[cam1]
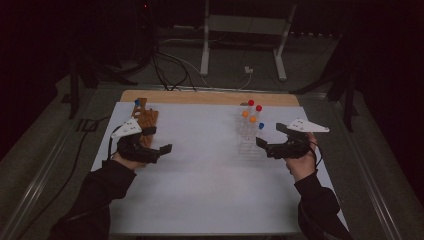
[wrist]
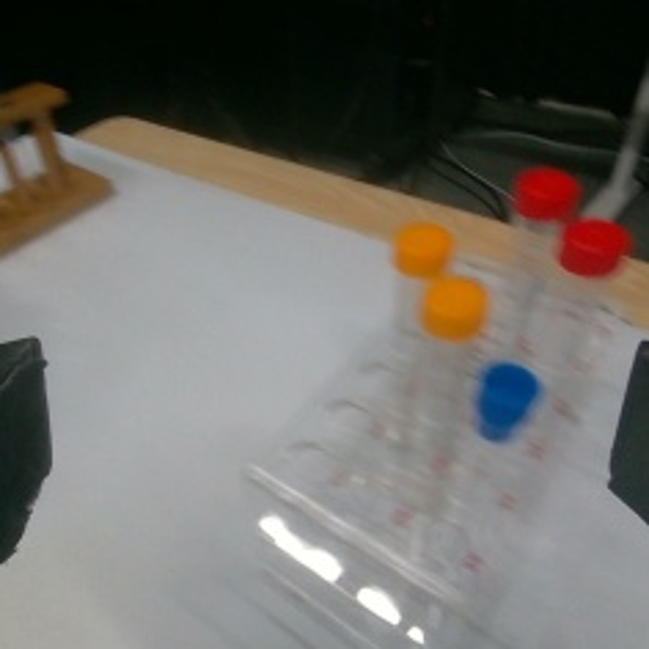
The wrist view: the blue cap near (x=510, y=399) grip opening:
0.014 meters
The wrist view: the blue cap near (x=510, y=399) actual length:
0.021 meters
